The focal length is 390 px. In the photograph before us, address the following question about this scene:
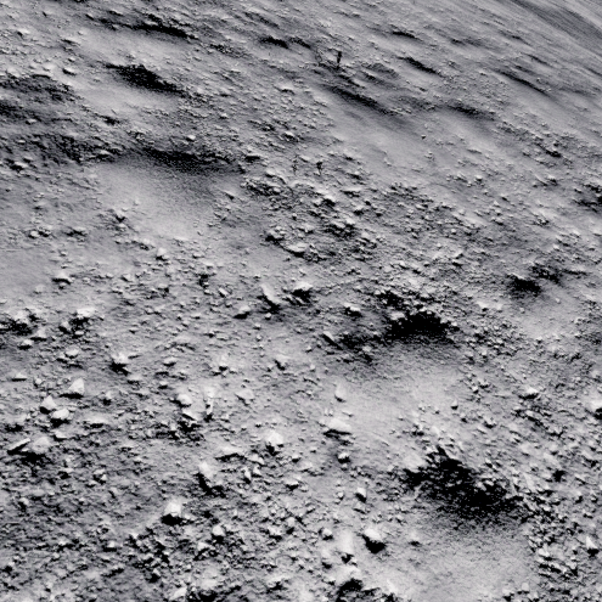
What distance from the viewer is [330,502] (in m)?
1.98

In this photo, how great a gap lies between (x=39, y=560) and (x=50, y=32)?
418 centimetres

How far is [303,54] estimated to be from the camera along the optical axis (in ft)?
15.6

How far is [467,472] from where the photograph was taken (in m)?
2.27

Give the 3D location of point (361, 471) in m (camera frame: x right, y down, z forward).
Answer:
(0.32, 0.89, 2.11)

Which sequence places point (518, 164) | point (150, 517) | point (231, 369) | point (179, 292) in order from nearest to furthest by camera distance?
point (150, 517) → point (231, 369) → point (179, 292) → point (518, 164)

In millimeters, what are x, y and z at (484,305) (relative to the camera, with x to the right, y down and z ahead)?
(1498, 34, 3127)

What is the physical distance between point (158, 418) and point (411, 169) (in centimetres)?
338

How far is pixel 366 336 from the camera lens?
2625 mm

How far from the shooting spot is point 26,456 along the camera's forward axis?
5.77ft

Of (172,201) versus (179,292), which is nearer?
(179,292)

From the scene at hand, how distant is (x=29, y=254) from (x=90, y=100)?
165 cm

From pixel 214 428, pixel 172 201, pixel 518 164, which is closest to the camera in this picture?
pixel 214 428

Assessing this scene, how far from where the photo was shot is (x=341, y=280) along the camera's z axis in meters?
2.85

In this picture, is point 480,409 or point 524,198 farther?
point 524,198

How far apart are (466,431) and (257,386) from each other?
132 centimetres

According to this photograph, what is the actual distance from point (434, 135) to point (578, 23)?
13.8m

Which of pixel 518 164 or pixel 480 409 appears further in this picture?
pixel 518 164

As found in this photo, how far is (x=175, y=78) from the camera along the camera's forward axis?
12.1 ft

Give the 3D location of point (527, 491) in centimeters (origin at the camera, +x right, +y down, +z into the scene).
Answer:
(132, 111, 230)

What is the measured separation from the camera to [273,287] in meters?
2.64

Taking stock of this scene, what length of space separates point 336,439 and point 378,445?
252 mm

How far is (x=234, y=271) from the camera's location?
8.59 feet
